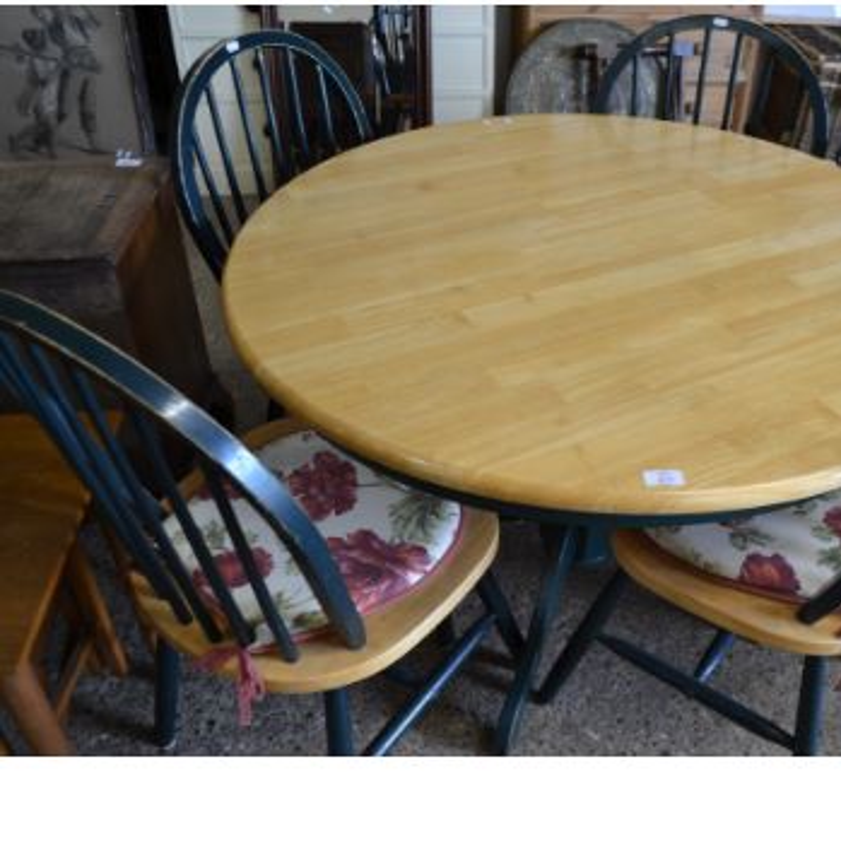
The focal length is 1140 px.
Quick question, how long is the floral seat cushion at x=348, y=524? [m]
0.37 m.

Give the depth of the cushion tie at x=244, y=675 relative to the camera. [m]
1.32 m.

